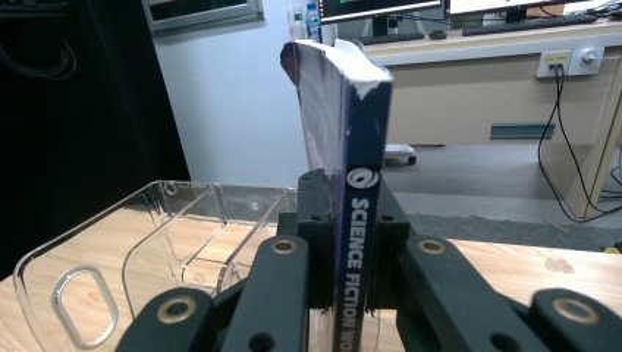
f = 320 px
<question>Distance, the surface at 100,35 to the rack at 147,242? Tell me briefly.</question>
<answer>About 4.6 ft.</answer>
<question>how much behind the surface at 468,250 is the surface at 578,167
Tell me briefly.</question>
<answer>Estimated 2.9 ft.</answer>
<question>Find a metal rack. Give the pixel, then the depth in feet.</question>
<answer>I can't spot any metal rack.</answer>
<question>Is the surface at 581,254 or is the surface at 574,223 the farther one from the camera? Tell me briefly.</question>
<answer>I think the surface at 574,223.</answer>
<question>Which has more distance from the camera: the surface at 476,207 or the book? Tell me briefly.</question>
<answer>The surface at 476,207 is the more distant one.</answer>
